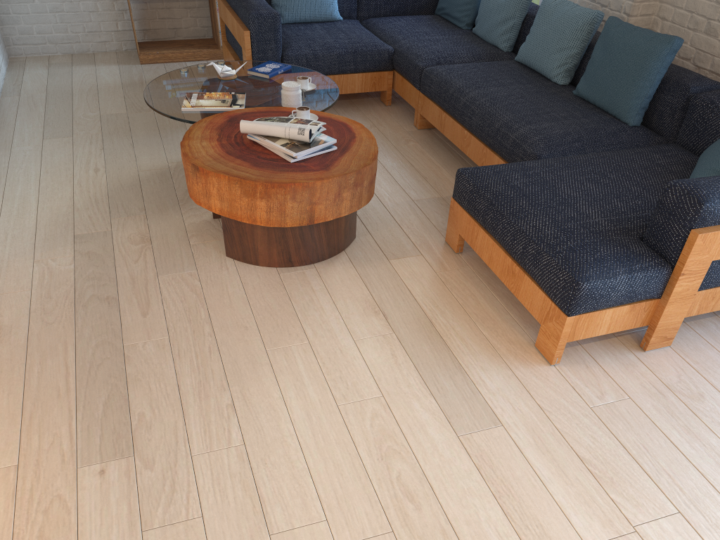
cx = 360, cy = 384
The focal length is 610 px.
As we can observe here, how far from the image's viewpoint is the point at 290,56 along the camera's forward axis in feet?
13.3

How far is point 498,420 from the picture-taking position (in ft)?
7.16

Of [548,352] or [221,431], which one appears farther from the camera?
[548,352]

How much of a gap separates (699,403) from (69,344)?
2416mm

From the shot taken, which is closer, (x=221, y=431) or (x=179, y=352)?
(x=221, y=431)

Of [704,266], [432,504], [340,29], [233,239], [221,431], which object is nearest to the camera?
[432,504]

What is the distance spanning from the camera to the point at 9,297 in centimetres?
262

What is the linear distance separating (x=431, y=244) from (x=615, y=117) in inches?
48.6

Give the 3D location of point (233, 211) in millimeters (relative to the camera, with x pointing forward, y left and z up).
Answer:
(2649, 549, 748)

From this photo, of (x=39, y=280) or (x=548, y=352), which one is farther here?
(x=39, y=280)

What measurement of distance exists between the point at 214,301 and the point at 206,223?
2.28ft

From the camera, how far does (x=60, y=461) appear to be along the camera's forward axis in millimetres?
1981

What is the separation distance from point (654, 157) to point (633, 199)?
0.50m

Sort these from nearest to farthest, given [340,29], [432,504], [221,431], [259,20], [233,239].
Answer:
1. [432,504]
2. [221,431]
3. [233,239]
4. [259,20]
5. [340,29]

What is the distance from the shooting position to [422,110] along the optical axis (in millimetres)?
4049

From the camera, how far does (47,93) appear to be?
4.44 metres

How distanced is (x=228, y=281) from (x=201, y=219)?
0.60 m

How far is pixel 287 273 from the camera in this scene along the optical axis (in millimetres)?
2824

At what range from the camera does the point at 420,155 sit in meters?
3.86

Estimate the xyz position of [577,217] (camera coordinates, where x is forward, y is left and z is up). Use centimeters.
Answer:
(243, -86, 66)

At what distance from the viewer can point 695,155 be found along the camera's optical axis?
296cm

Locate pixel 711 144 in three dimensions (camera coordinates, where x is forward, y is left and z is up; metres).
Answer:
(2.91, -1.67, 1.14)

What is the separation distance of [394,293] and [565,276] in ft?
2.60
